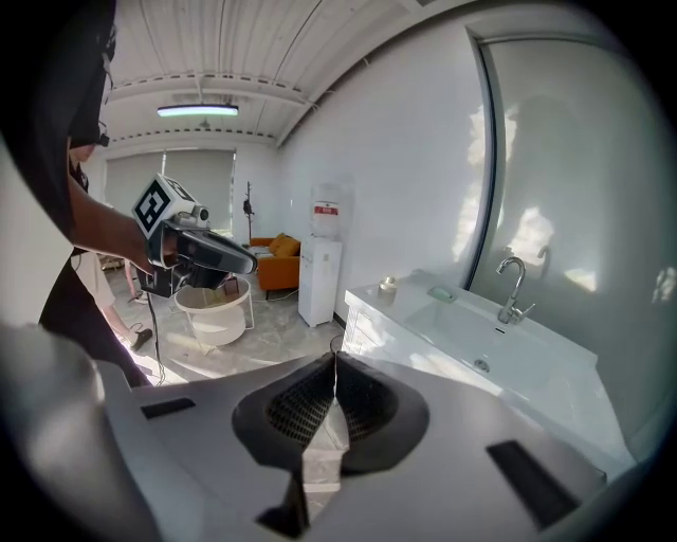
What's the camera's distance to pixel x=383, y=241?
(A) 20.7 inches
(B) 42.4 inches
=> B
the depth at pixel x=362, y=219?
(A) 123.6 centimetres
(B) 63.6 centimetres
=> A
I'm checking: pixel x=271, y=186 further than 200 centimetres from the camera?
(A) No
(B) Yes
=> B
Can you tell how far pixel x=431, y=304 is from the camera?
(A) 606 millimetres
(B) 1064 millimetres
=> A
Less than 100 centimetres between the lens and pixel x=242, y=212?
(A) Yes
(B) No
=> B
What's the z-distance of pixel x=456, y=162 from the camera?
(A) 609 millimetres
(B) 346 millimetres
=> A
